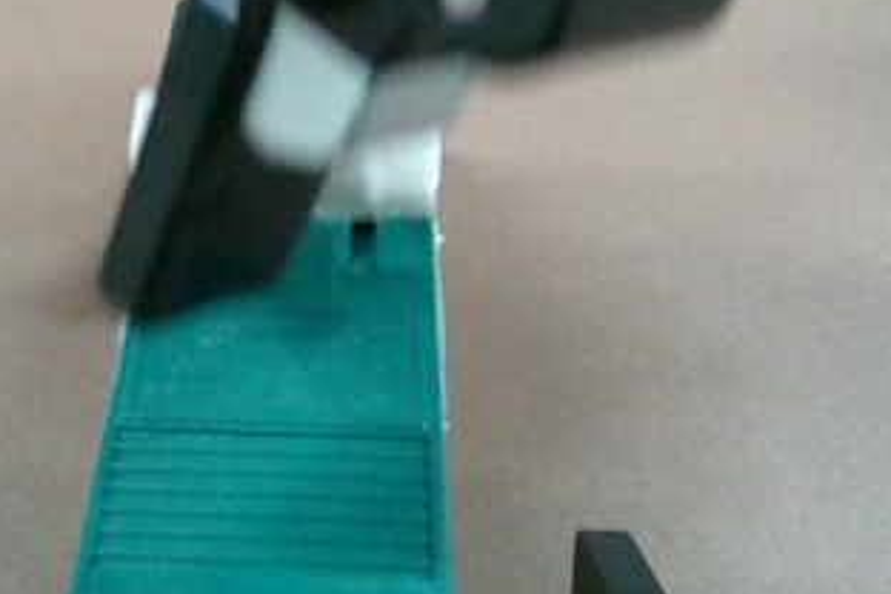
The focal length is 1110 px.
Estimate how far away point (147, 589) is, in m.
0.122
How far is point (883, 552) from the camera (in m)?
0.158
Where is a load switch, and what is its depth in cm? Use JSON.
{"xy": [267, 498], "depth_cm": 13.0}
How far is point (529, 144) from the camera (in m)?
0.228
